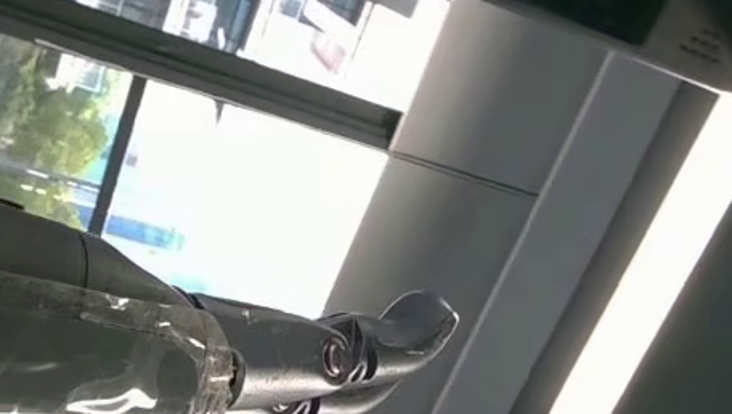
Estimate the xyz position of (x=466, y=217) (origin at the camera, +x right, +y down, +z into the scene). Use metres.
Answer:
(0.409, 0.038, 3.084)

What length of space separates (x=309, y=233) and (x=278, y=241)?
0.446 feet

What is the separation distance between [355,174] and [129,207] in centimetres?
96.3

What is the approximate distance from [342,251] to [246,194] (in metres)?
0.489

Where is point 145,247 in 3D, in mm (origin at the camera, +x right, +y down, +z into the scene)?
(-952, 176, 3027)

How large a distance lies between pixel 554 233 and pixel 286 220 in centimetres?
110.1

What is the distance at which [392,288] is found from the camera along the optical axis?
3.168 m

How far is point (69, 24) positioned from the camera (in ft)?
8.632

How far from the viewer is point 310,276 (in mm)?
3179

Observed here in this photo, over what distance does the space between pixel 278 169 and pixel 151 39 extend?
0.736 m

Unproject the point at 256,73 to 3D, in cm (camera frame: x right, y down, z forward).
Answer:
(-44.5, -53.9, 283.0)

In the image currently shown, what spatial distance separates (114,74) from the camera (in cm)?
272.7

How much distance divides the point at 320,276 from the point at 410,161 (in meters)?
0.658

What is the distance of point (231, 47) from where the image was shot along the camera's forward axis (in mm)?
2791

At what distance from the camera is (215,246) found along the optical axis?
120.75 inches

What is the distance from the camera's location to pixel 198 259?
308.1 cm

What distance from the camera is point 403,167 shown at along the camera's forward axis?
9.781ft

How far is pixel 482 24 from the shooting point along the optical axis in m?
2.772
